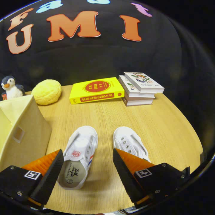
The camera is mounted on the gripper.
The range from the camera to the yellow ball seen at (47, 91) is 15.2 inches.
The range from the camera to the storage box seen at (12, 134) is 4.5 inches.
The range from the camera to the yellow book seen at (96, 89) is 18.5 inches.
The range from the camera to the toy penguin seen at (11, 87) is 14.3 inches.
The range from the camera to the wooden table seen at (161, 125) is 14.1 inches.
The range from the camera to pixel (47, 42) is 17.0 inches.
